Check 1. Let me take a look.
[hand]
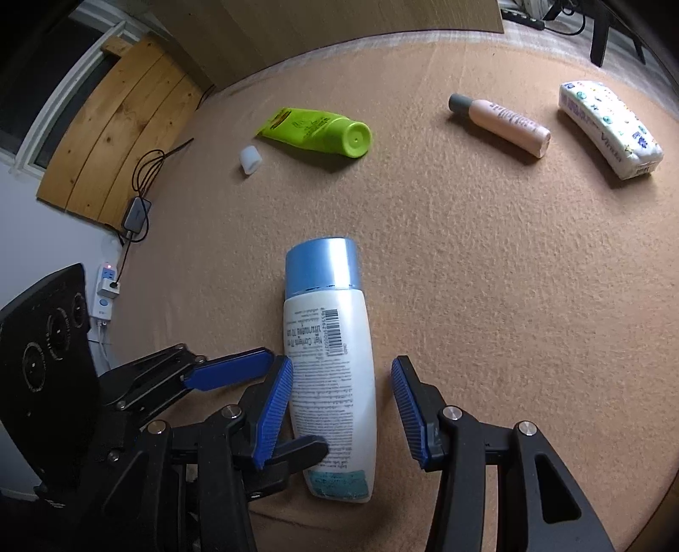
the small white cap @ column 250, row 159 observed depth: 0.218 metres
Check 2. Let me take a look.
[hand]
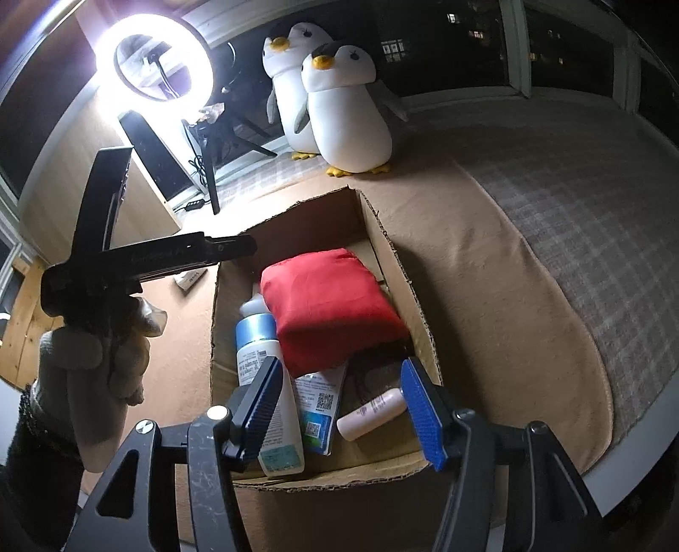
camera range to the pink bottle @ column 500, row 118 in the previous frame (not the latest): 0.108 metres
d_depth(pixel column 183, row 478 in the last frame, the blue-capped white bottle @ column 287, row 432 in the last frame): 0.032 metres
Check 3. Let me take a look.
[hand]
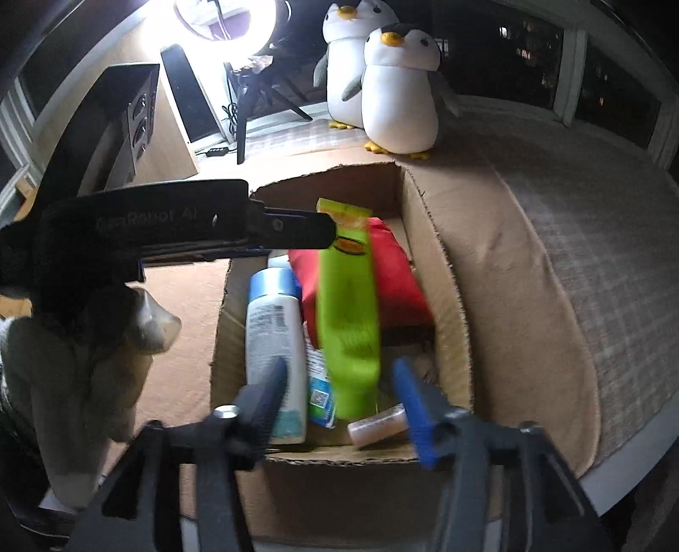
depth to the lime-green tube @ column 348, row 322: 0.166 metres
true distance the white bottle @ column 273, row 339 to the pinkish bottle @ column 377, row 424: 0.097 metres
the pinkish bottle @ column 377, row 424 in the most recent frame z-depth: 0.163 metres
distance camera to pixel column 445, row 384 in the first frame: 0.115 metres
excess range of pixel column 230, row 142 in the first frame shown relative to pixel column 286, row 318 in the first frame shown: 0.142 metres
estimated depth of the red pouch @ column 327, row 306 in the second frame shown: 0.200 metres
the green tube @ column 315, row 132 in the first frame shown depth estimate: 0.169 metres
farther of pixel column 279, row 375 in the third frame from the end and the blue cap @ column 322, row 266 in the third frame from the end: the blue cap @ column 322, row 266 in the third frame from the end
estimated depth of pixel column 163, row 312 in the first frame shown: 0.257 metres
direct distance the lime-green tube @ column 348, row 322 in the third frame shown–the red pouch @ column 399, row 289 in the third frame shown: 0.050 metres
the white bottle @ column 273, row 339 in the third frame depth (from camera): 0.190 metres
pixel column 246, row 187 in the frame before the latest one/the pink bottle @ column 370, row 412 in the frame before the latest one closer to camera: the pink bottle @ column 370, row 412 in the frame before the latest one
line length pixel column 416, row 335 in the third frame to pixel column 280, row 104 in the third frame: 0.575 metres
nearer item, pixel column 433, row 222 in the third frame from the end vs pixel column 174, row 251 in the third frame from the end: pixel column 433, row 222 in the third frame from the end
